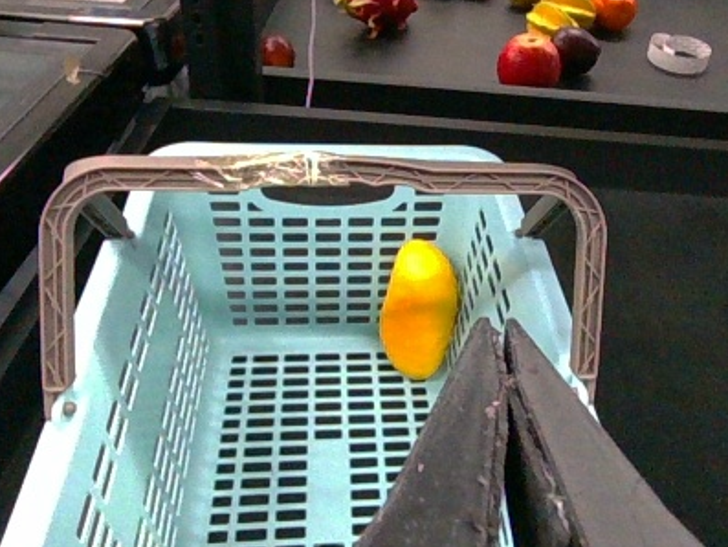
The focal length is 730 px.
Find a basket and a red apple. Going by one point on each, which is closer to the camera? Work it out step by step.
Basket: pixel (231, 428), depth ≈ 59.5 cm
Red apple: pixel (530, 61), depth ≈ 114.3 cm
Compare the depths: 59.5 < 114.3
Answer: basket
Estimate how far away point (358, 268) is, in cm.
66.4
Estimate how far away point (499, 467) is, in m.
0.072
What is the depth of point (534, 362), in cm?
8.6
